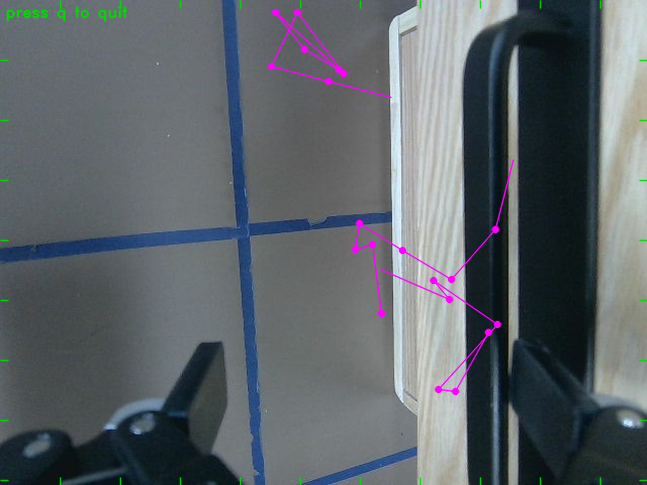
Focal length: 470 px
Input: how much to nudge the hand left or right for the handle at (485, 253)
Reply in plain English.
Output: Just about 0.033 m right.
